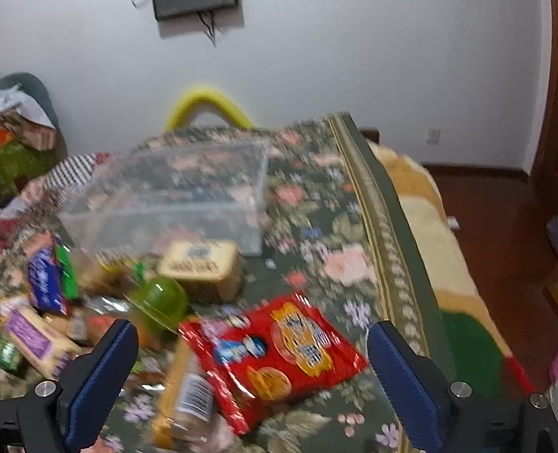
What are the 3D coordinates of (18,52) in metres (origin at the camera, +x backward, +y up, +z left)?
(-1.106, 1.065, 1.476)

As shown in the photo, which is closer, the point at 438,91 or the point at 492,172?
the point at 438,91

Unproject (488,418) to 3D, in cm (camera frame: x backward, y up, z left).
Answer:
(-5.2, -4.5, -5.3)

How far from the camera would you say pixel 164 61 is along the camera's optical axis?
4.302 feet

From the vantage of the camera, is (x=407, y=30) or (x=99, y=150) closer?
(x=407, y=30)

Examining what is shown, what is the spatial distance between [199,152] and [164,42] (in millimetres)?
1227

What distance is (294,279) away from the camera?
0.30 m

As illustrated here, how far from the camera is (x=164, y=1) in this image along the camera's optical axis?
3.501ft

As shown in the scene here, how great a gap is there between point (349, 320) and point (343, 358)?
4.7 cm

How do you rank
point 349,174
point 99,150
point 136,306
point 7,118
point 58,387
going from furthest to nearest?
point 99,150 > point 7,118 > point 349,174 > point 136,306 > point 58,387

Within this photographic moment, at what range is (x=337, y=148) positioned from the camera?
23.09 inches

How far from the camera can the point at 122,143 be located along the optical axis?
1.54m

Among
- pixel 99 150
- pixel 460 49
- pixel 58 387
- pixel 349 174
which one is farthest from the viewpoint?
pixel 99 150

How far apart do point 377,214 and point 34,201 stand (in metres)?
1.16

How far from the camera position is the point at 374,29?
4.102 ft

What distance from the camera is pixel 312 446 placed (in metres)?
0.17

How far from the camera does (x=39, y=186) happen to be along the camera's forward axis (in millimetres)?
930

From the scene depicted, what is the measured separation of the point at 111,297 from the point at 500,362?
396mm

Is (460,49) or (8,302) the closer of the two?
(8,302)

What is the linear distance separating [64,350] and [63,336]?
0.02 metres

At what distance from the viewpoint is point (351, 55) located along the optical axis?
4.386 ft

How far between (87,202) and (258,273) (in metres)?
0.26

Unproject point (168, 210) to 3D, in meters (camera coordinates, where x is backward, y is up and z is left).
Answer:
(-0.305, 0.017, 0.113)
